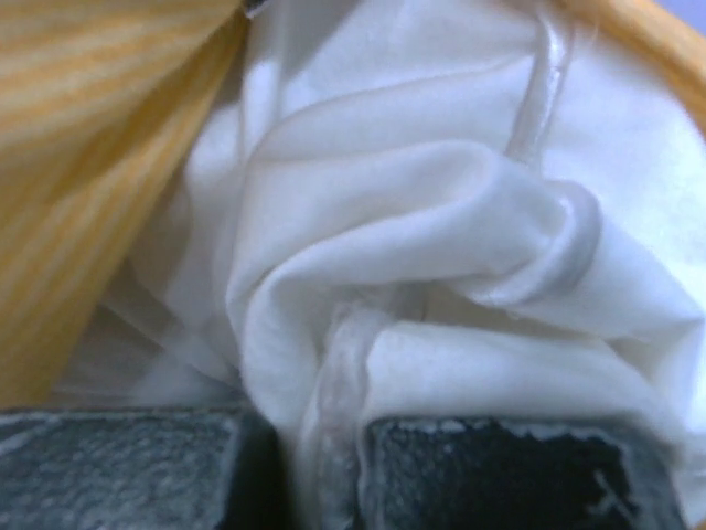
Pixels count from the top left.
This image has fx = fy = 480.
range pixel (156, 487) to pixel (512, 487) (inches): 1
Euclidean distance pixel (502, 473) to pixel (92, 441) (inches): 1
